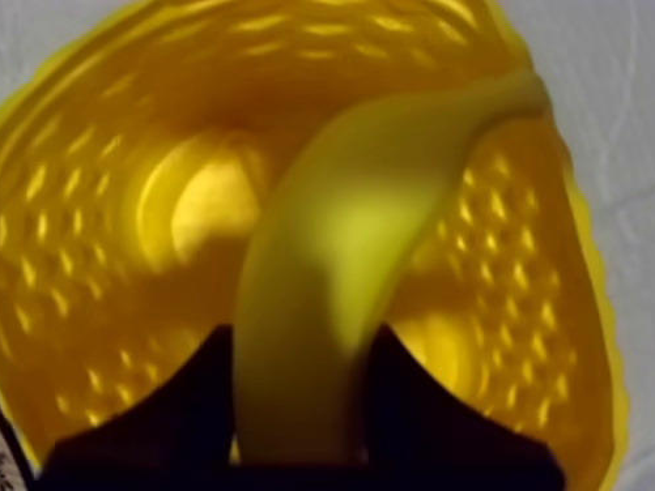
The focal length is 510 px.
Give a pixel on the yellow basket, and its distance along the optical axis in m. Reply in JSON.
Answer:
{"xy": [63, 261], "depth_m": 0.178}

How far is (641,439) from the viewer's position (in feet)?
0.84

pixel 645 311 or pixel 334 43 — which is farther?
pixel 645 311

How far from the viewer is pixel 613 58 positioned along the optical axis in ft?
0.79

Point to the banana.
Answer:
(351, 261)

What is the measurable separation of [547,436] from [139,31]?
20.7 cm

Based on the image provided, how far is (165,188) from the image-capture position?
0.23 meters

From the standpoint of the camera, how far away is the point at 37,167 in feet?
0.50

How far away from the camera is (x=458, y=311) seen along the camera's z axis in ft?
0.75

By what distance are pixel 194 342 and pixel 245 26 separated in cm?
14.4

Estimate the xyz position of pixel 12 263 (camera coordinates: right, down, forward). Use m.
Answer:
(-0.107, 0.006, 0.149)

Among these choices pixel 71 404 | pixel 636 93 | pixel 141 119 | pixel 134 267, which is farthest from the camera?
pixel 636 93

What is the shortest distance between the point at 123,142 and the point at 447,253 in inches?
5.74

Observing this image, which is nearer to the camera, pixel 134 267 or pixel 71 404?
pixel 71 404

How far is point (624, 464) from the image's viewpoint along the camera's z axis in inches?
10.10

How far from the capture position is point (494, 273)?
0.19 metres

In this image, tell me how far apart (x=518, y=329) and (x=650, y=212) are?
134 millimetres

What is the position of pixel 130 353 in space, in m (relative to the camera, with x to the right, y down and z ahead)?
(-0.083, 0.046, 0.200)

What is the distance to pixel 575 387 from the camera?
15.9 centimetres
